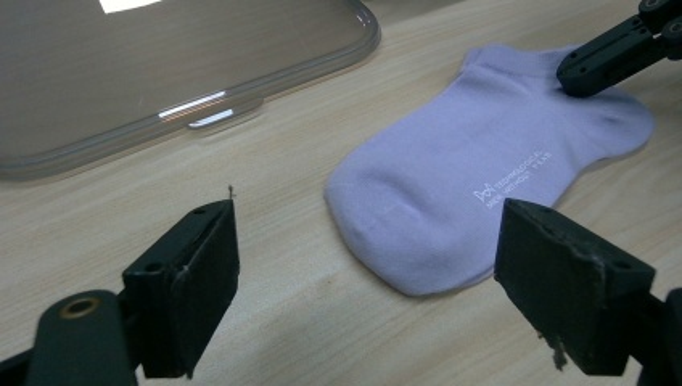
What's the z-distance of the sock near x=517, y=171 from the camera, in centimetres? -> Roughly 16.4 cm.
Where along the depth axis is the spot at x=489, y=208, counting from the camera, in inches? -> Somewhere near 5.9 in.
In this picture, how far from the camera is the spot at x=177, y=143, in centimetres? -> 17.2 cm.
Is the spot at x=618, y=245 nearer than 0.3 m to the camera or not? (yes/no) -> Yes.
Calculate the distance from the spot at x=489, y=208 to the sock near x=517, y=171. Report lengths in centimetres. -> roughly 2.9 cm
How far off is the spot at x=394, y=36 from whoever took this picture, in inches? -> Looks like 9.2 in.
